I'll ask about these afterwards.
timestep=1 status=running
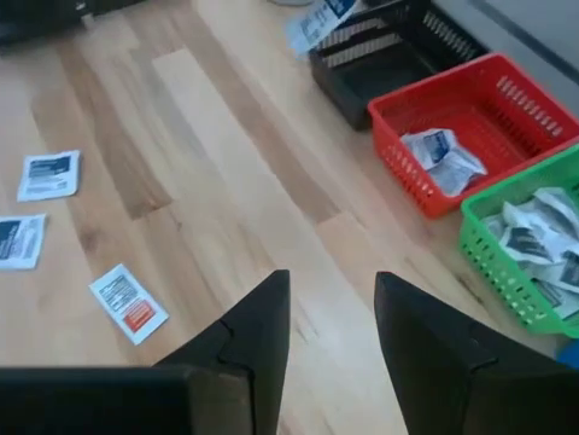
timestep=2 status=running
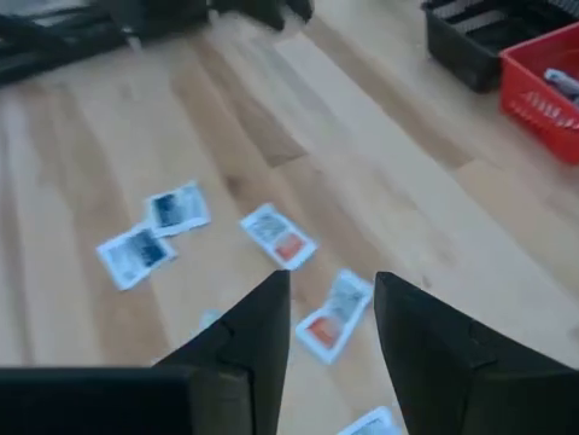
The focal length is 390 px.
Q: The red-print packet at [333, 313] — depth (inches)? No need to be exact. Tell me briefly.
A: Its depth is about 11 inches.
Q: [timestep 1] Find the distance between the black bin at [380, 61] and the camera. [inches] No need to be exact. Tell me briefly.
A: Close to 17 inches.
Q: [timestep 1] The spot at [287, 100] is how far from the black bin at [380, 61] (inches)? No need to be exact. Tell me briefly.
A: It's about 5 inches.
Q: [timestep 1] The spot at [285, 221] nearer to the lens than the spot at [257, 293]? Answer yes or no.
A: No.
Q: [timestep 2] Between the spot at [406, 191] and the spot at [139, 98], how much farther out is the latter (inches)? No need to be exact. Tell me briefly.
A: It's 4 inches deeper.
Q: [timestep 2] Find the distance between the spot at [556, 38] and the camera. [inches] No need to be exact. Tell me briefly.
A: Around 14 inches.
